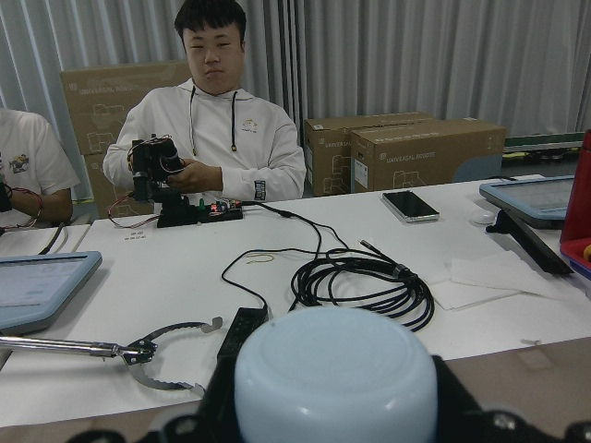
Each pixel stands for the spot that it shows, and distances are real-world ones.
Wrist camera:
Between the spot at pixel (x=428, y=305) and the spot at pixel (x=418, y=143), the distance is 2.104 m.
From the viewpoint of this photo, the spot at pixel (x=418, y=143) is 2.612 m away.
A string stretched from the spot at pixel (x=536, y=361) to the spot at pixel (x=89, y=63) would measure 3.157 m.
